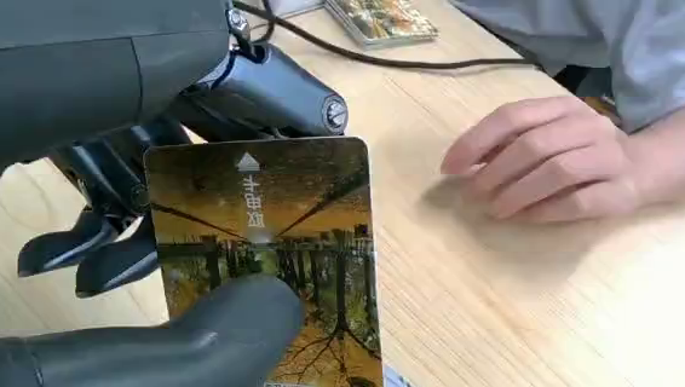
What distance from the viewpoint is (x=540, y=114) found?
10.99 inches

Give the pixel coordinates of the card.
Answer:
(315,243)

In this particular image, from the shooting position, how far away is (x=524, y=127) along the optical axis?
0.908 feet

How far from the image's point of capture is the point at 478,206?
30.5 centimetres

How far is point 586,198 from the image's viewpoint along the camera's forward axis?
26.9 cm
